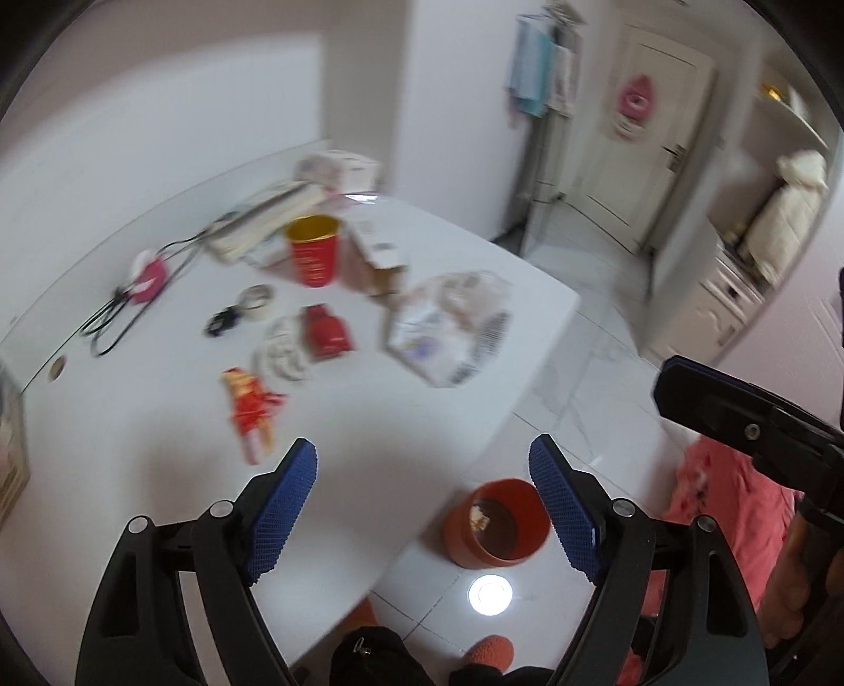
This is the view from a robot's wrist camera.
Which way should the red-yellow wrapper at (252, 407) slide to reach the nearer side edge of the photo, right or left?
=> left
Sweeping a ruler's edge top-to-bottom across the picture, which object does it meet first, the tape roll at (257, 298) or the red-yellow wrapper at (252, 407)?
=> the tape roll
